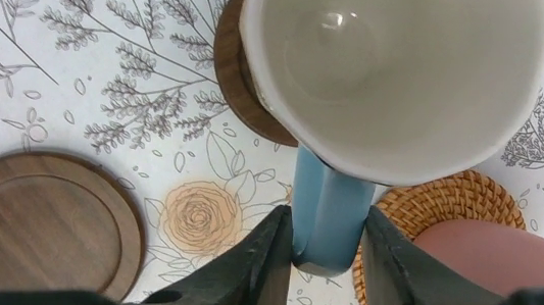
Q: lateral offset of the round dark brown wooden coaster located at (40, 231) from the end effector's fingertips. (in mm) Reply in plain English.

The left/right gap between the gripper fingers and the round dark brown wooden coaster located at (40, 231) measures 135 mm to the left.

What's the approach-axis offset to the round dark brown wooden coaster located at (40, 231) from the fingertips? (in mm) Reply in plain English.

The approach depth from the fingertips to the round dark brown wooden coaster located at (40, 231) is about 25 mm.

